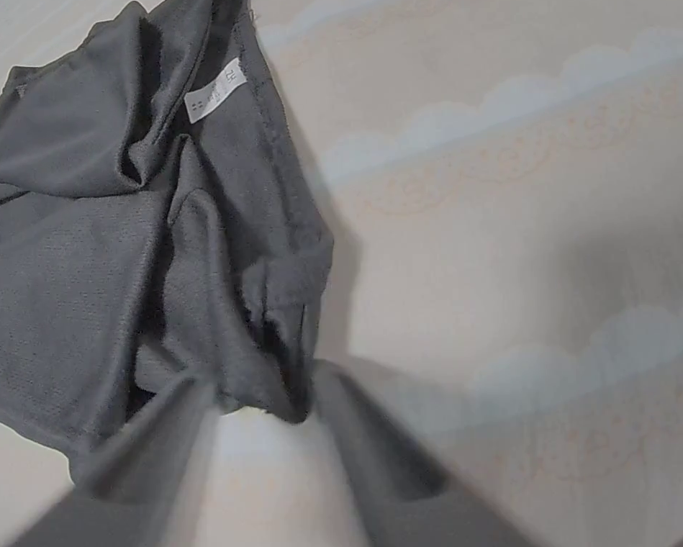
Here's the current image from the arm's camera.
In this image, the depth of pixel (117, 73) is roughly 172 mm.
The vector from pixel (554, 44) to pixel (580, 279) has a length of 79 mm.
In the depth comparison of pixel (580, 279) and pixel (342, 113), the closer one is pixel (580, 279).
Taking depth into account, pixel (346, 272) and pixel (550, 55) are 100 mm apart.
Pixel (550, 55) is at a depth of 108 mm.
By my estimate, pixel (554, 44) is 108 mm from the camera.
